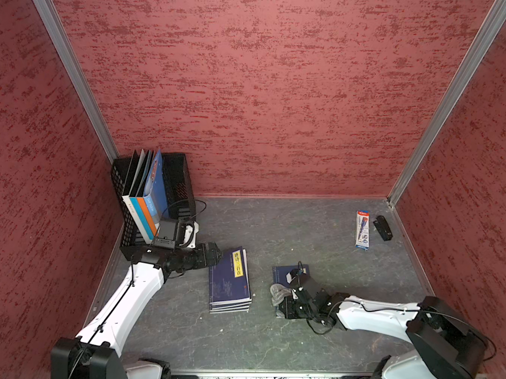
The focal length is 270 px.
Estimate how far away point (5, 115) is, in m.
0.621
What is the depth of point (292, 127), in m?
0.986
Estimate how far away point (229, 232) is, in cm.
111.1
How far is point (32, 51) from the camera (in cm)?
69.6
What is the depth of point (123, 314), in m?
0.464
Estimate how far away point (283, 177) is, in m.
1.174
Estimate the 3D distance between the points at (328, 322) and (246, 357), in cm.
30.7
